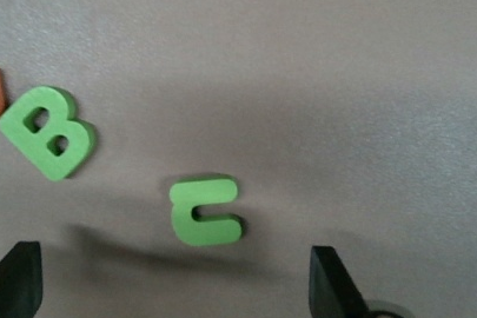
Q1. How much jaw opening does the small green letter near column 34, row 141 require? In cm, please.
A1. 3 centimetres

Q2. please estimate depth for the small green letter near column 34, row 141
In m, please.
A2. 0.16 metres

